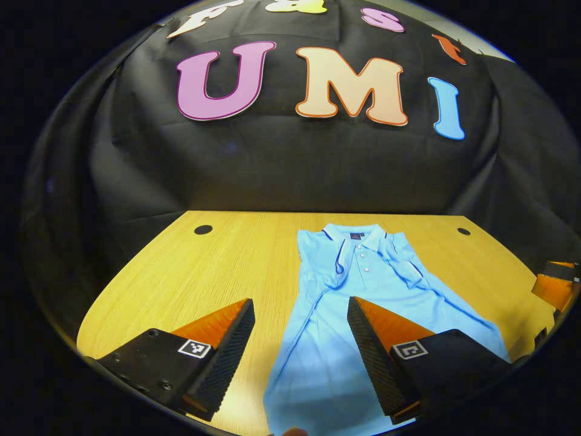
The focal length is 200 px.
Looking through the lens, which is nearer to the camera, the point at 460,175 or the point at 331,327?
the point at 331,327

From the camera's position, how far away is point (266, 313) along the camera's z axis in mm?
256

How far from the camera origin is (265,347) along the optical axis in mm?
200

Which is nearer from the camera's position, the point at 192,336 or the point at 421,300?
the point at 192,336

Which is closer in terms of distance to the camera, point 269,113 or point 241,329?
point 241,329

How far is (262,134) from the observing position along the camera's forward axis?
469mm

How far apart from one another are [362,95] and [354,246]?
465 millimetres

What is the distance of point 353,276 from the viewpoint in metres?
0.32

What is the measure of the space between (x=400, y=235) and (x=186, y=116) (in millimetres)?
692

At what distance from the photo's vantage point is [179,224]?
0.51 meters

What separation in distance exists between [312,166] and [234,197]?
251 millimetres

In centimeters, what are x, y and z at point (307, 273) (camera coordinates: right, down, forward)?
(2.8, 11.1, 32.7)

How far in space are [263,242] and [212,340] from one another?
0.36 meters

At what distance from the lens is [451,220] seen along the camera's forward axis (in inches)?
20.87

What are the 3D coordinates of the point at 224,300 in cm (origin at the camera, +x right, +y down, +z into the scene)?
(-10.9, 15.0, 27.7)

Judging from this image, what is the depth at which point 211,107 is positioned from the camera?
423 mm

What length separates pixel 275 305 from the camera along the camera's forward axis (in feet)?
0.89
